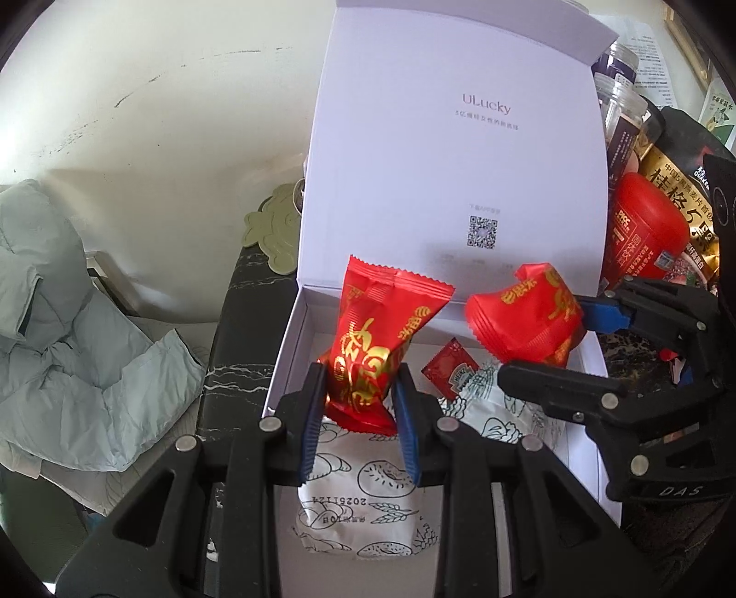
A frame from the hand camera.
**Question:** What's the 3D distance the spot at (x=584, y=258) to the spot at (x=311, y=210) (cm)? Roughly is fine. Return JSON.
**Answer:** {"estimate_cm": 20}

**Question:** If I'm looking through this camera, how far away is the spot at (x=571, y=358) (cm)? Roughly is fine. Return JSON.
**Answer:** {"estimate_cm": 18}

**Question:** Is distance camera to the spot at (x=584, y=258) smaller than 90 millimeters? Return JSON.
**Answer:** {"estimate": false}

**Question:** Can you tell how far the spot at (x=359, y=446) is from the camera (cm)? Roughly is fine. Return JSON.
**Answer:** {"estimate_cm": 12}

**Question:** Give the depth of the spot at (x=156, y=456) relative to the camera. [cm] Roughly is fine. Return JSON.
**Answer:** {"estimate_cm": 35}

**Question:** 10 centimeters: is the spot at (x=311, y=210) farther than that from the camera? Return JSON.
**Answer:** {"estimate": true}

